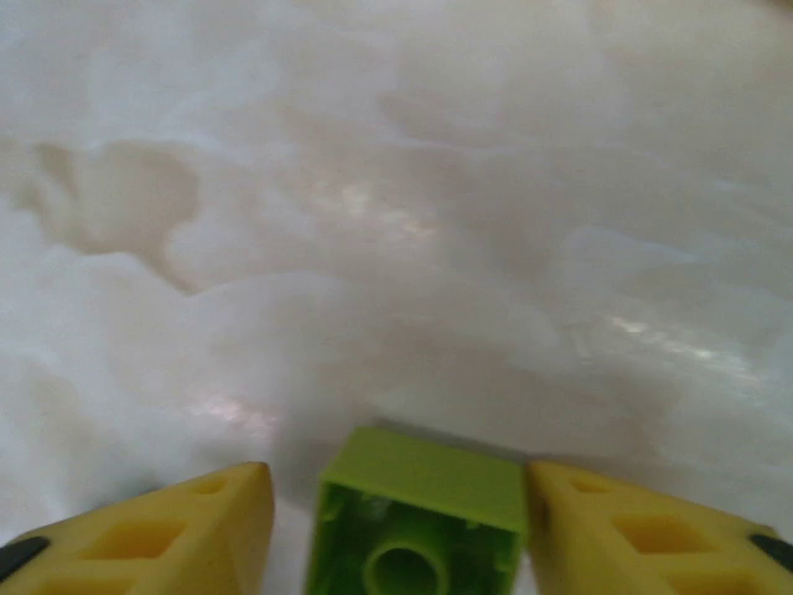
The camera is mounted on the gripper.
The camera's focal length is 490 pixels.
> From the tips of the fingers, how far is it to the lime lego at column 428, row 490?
2.1 cm
